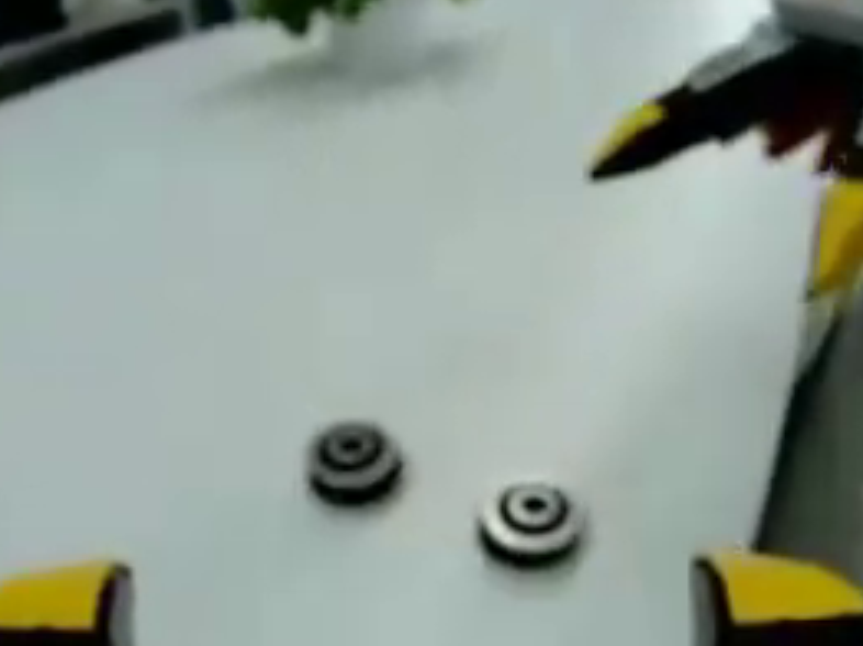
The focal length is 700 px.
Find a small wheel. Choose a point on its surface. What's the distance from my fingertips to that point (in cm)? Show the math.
Where the fingertips would meet: pixel (417, 572), depth ≈ 11.6 cm
Small wheel: pixel (354, 463), depth ≈ 29.6 cm
Ahead = object depth − fingertip depth = 29.6 − 11.6 = 18.0 cm
Right of the fingertips ≈ -2.3 cm
Down from the fingertips ≈ 3.7 cm
Total distance = √(ahead² + right² + down²) = √(18.0² + (-2.3)² + 3.7²) = 18.5 cm
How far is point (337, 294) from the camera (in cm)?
45.6
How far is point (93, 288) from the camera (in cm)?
48.8
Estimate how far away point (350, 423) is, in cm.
31.9
